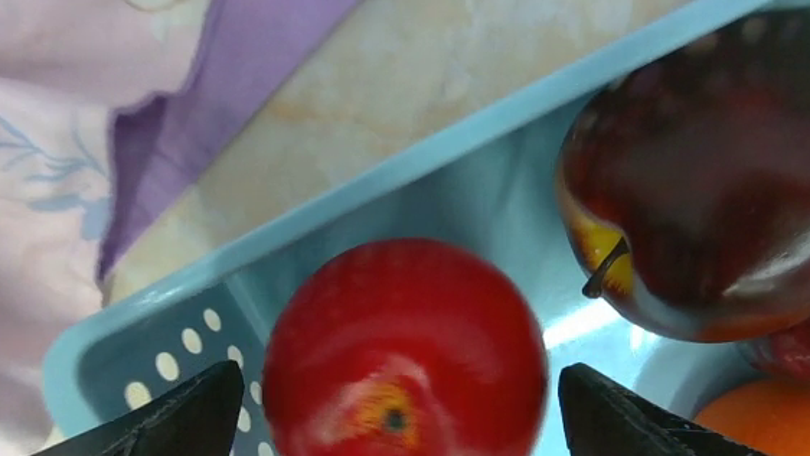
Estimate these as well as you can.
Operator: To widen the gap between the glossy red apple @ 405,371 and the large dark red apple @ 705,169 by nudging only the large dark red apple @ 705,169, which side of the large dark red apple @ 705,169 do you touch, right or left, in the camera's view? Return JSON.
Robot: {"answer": "left"}
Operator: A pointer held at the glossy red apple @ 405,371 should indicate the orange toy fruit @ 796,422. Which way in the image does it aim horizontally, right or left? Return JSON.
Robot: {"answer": "right"}
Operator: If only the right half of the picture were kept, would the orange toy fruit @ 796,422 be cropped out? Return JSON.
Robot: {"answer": "no"}
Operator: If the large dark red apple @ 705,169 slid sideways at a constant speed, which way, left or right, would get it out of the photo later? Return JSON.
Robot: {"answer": "left"}
